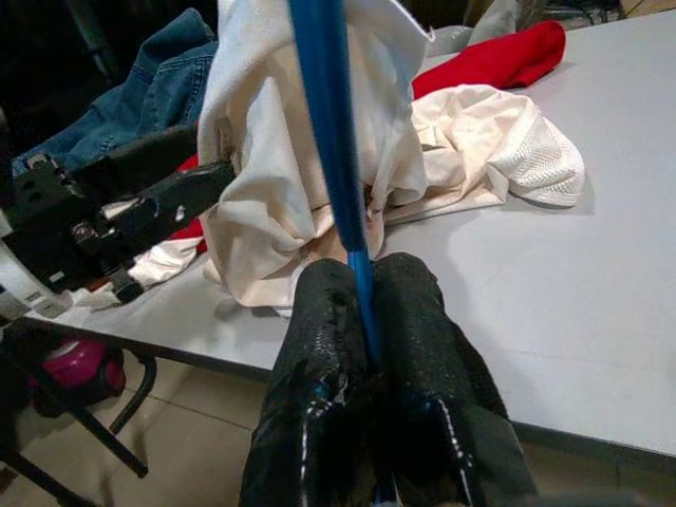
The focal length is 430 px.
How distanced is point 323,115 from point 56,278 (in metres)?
0.202

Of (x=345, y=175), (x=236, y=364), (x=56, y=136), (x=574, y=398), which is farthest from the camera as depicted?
(x=56, y=136)

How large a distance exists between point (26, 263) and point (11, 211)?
0.081 feet

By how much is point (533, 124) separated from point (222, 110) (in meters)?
0.251

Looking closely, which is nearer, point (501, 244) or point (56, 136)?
point (501, 244)

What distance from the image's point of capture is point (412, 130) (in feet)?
0.806

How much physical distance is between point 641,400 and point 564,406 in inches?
1.23

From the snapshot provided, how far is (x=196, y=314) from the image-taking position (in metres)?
0.330

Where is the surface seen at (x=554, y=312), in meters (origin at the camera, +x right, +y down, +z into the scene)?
(0.117, 0.036, 0.234)

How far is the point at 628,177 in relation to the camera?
32.3cm

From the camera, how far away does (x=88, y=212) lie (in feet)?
0.666

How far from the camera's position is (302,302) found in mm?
76

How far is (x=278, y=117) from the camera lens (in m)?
0.207

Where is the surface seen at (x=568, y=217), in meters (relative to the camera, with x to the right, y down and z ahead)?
(0.160, -0.021, 0.299)

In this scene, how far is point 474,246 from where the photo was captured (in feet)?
0.969

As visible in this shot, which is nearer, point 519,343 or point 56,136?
point 519,343

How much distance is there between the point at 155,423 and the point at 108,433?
0.597 feet

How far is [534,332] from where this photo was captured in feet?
0.744

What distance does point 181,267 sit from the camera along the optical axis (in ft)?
1.280

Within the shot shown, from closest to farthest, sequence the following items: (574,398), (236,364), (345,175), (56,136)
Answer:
(345,175), (574,398), (236,364), (56,136)

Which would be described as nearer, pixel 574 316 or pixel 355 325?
pixel 355 325

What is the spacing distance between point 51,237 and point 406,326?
0.197m

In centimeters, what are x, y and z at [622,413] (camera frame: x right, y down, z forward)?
(12.1, 7.2, 18.3)
